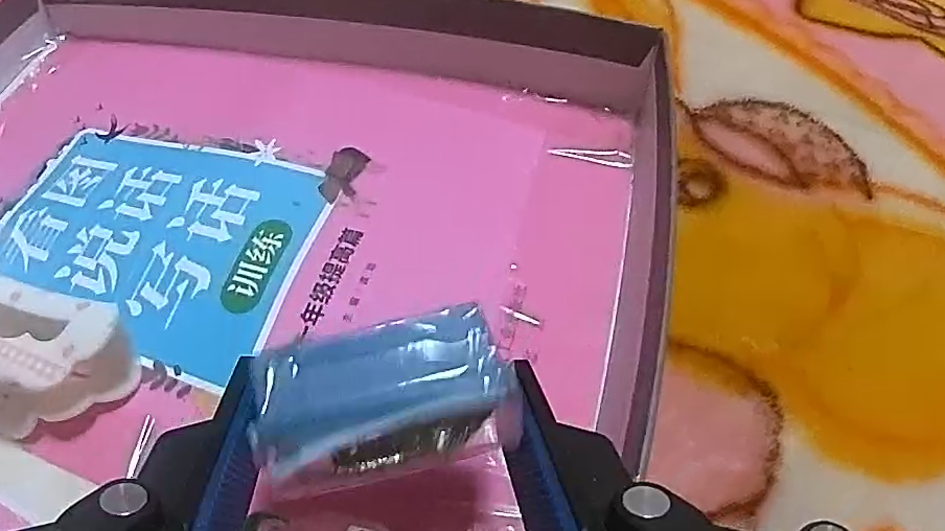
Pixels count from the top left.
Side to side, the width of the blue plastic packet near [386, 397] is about 0.9 in.
